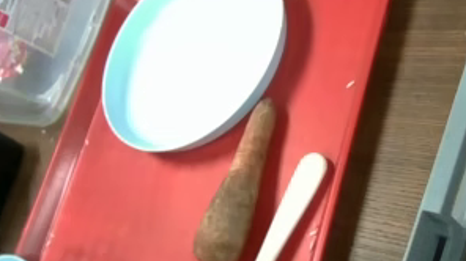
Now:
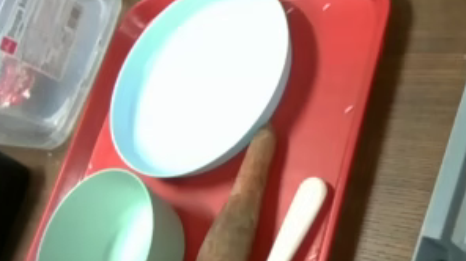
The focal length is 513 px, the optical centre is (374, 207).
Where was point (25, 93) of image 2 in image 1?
[18, 68]
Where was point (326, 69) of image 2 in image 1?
[325, 46]
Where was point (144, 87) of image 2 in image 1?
[139, 63]
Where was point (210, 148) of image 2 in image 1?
[204, 123]
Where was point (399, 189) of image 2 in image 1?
[398, 167]
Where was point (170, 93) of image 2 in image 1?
[166, 69]
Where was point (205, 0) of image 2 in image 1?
out of view
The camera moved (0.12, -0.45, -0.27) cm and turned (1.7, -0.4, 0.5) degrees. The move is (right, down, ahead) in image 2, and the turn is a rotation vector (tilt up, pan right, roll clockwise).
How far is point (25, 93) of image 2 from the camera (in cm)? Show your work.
In image 1: (18, 68)
Lens distortion: small
Corrected for the turn = (18, 68) rotated by (-1.7, 0.4, -0.5) degrees = (25, 88)
Parallax in y = 88 - 93 = -5 px, too small to triangulate
Depth by eye ≈ 46.2 cm
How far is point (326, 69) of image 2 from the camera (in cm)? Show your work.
In image 1: (325, 46)
Lens distortion: small
Corrected for the turn = (325, 46) rotated by (-1.7, 0.4, -0.5) degrees = (328, 63)
Parallax in y = 63 - 69 = -6 px, too small to triangulate
Depth by eye ≈ 39.0 cm
